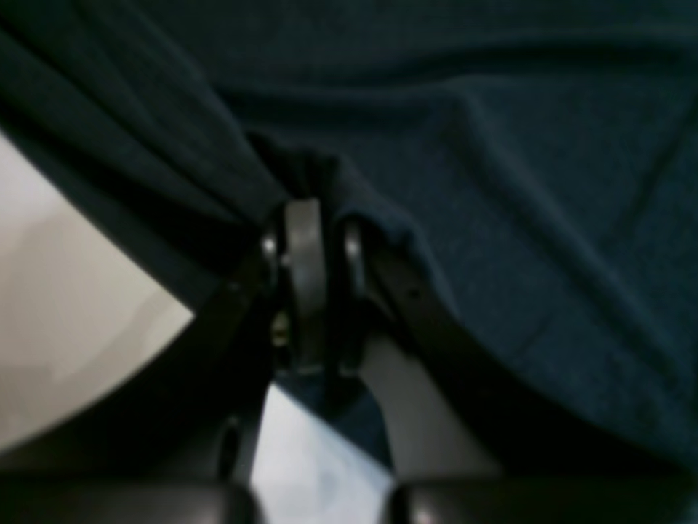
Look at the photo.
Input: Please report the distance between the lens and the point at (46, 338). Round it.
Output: 15 cm
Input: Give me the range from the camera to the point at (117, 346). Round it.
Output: 15 cm
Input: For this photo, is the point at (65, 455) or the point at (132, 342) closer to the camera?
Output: The point at (65, 455)
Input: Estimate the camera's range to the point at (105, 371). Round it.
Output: 15 cm
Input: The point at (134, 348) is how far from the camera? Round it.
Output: 15 cm
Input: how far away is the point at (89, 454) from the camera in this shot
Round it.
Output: 4 cm
